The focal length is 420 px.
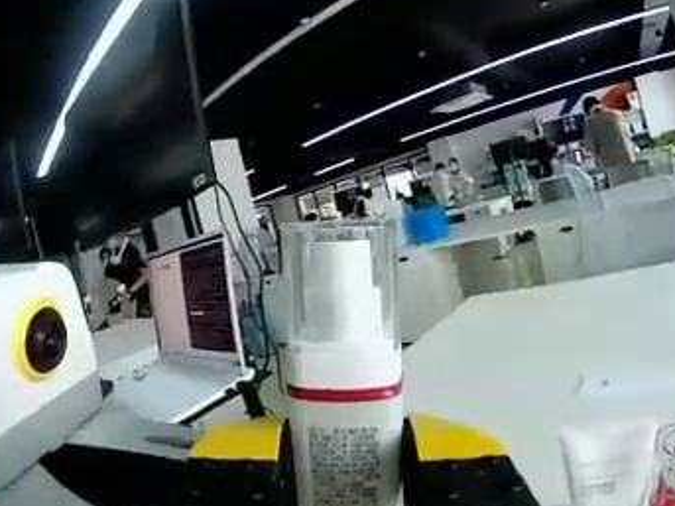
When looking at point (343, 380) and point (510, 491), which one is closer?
point (510, 491)

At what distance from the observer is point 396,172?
17.290 feet

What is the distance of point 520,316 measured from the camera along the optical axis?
0.92 meters

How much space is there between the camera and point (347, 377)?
0.10 metres

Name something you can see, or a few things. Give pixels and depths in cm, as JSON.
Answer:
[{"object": "white tube", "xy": [605, 473], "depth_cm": 18.0}, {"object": "laptop", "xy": [197, 316], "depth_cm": 73.3}]

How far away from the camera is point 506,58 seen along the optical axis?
402.2cm

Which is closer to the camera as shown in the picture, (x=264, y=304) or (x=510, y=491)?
(x=510, y=491)

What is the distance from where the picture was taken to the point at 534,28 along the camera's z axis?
11.409ft

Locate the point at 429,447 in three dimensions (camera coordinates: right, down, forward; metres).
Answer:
(0.021, 0.046, 0.088)

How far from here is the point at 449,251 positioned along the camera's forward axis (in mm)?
2932

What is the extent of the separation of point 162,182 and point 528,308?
2.831 feet

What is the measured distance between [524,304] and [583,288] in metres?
0.17

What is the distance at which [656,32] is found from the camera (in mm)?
3363

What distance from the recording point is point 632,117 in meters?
4.08

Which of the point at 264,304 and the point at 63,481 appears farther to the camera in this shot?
the point at 264,304

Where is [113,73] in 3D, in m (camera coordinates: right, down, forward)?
(-0.437, -0.339, 0.662)

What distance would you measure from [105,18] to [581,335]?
2884 mm

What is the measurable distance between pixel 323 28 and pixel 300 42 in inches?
10.30
